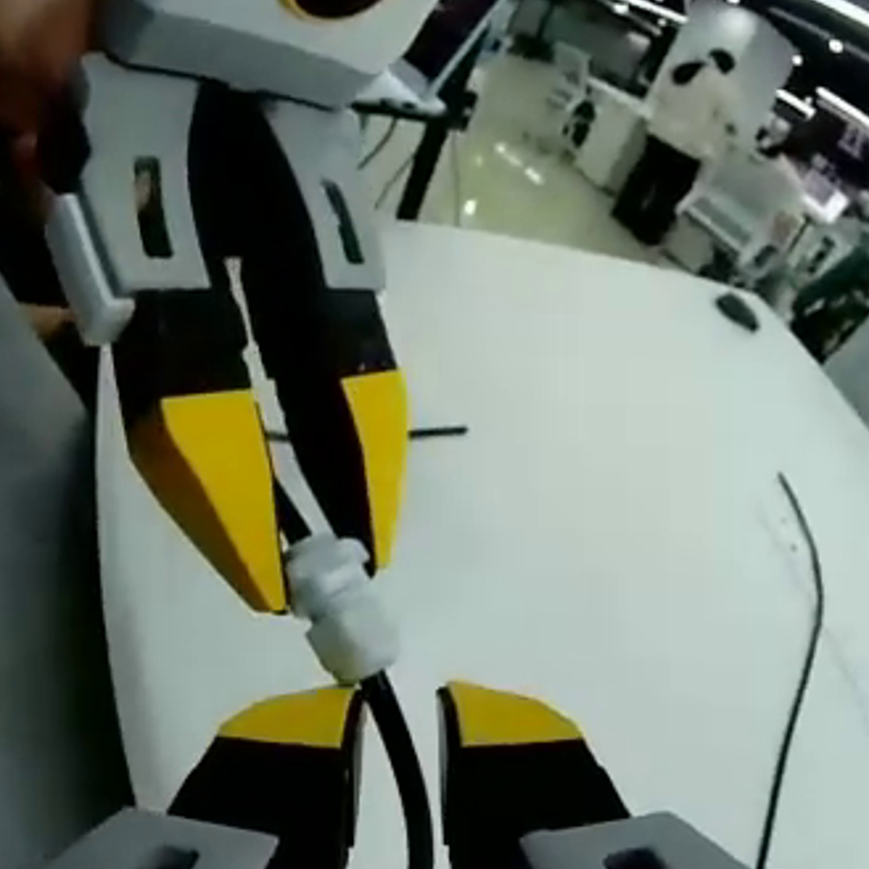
The real width of the gland is roughly 1.6 cm.
